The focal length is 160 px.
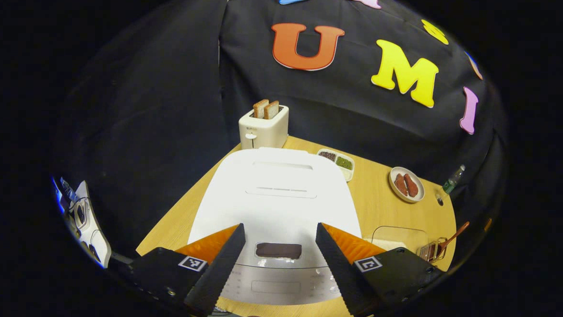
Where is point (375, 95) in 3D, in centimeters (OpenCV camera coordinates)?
(38.4, -30.3, 50.0)

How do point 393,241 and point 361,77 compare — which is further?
point 361,77

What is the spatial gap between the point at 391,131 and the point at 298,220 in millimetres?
644

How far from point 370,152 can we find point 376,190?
0.285 m

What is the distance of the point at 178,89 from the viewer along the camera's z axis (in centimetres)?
46.7

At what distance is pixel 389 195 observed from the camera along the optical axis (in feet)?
1.352

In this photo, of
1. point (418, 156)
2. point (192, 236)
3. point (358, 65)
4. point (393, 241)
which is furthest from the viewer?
point (418, 156)

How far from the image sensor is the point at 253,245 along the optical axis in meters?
0.147

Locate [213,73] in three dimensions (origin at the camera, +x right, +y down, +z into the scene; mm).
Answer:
(-318, -446, 556)

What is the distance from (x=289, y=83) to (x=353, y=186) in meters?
0.521

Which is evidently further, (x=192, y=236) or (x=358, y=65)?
(x=358, y=65)

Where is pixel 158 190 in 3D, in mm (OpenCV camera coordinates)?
(-620, 173, 567)

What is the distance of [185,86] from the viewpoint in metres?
0.486

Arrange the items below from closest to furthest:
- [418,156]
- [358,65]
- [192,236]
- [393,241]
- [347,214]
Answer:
[192,236] → [347,214] → [393,241] → [358,65] → [418,156]

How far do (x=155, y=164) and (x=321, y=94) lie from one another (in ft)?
2.642

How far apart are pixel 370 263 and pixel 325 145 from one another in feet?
2.183

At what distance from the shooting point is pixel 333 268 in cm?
8.3

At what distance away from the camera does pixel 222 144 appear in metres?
0.816

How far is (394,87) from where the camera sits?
44.3 cm

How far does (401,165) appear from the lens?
0.611m

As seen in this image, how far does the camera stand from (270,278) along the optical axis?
0.369 feet

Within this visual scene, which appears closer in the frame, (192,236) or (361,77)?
(192,236)

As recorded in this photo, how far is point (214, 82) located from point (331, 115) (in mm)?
564
